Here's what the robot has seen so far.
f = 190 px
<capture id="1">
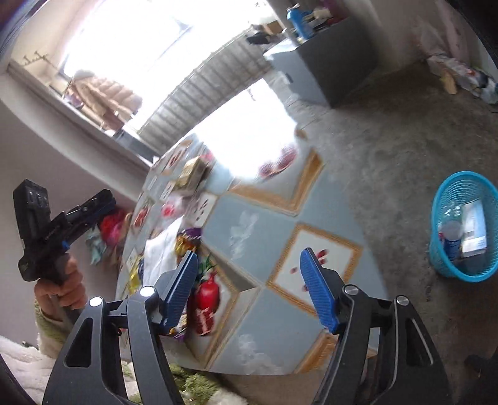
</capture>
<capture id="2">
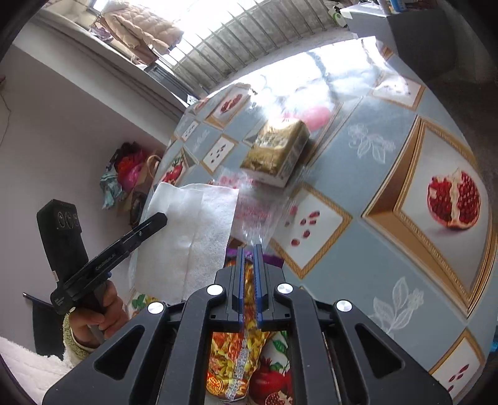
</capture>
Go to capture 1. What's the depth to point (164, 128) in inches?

About 90.0 inches.

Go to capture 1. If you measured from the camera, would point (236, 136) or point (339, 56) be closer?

Point (236, 136).

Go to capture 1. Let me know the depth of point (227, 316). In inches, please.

About 6.1 inches.

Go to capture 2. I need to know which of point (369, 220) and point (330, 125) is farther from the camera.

Point (330, 125).

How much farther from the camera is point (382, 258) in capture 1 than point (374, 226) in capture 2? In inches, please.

13.0 inches.

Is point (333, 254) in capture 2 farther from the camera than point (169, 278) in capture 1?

Yes.

